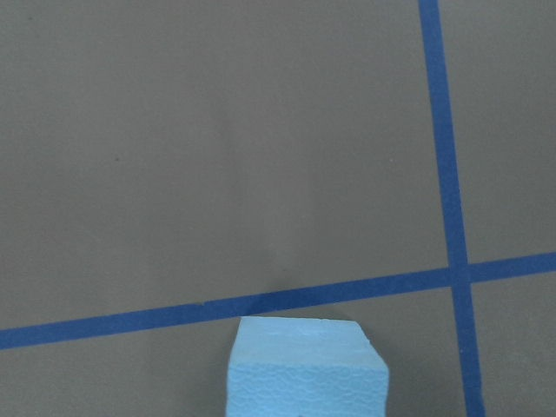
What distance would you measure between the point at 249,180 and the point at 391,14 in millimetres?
110

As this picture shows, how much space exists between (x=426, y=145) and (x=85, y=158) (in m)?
0.17

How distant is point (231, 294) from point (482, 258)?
13.0cm

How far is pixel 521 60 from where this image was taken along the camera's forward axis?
20.6cm

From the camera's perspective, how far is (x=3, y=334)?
0.20 metres

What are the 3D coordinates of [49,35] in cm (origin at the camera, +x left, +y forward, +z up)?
(11.3, 19.9, 8.7)

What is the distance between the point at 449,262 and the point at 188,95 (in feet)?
0.52

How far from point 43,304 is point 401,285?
18.2cm

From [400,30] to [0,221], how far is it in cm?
22.2

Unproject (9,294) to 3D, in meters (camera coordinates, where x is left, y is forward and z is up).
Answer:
(0.134, 0.202, -0.043)

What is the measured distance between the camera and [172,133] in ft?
0.66

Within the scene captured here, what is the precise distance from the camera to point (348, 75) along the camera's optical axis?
8.00 inches

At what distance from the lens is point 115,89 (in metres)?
0.20

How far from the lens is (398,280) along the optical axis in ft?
0.68

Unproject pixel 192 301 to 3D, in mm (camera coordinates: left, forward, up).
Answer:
(43, 204, -46)

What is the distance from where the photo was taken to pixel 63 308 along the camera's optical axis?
0.664 feet

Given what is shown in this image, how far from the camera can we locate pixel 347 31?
0.20 metres

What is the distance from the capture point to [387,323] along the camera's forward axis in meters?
0.21
